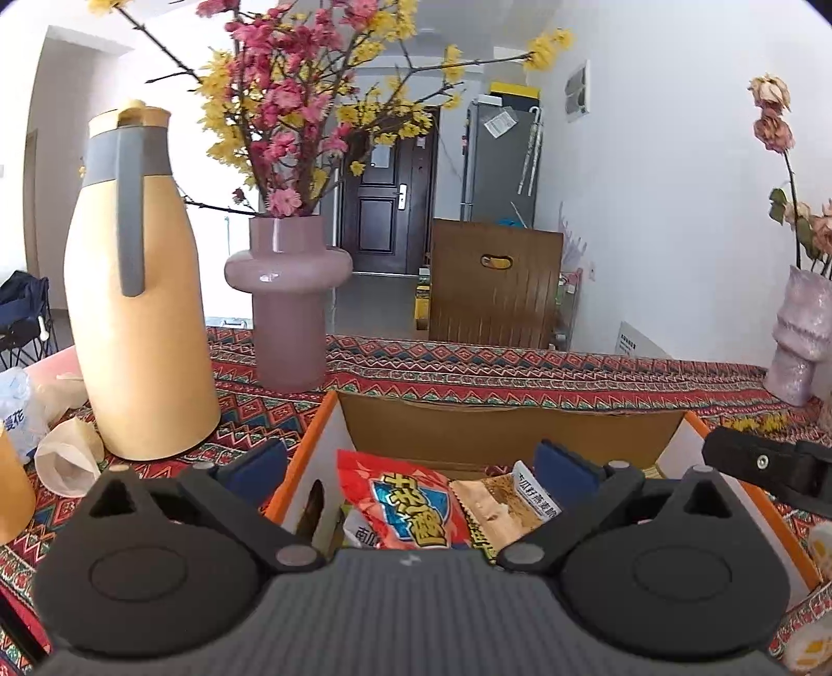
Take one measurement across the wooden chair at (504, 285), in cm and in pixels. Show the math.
Physical size ≈ 38.3 cm
Endpoints: (430, 281), (557, 288)
Apparent size = √((557 - 430)² + (288 - 281)²) = 127 px
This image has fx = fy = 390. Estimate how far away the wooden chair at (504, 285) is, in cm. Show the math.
Depth = focal length · physical size / apparent size = 390 · 38.3 / 127 = 117.6 cm
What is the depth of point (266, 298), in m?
0.401
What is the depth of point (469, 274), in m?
1.118
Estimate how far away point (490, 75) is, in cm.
309.9
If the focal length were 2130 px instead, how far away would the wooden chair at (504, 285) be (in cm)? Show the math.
Depth = focal length · physical size / apparent size = 2130 · 38.3 / 127 = 642.4 cm
